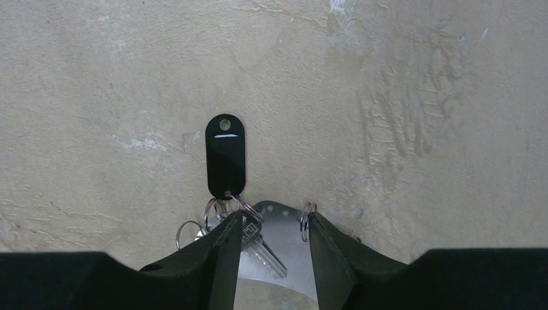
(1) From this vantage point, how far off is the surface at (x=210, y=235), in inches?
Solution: 4.0 inches
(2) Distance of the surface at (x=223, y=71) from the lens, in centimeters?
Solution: 15.2 centimeters
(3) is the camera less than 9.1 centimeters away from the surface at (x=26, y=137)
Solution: No
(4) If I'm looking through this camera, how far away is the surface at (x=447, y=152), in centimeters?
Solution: 16.8 centimeters
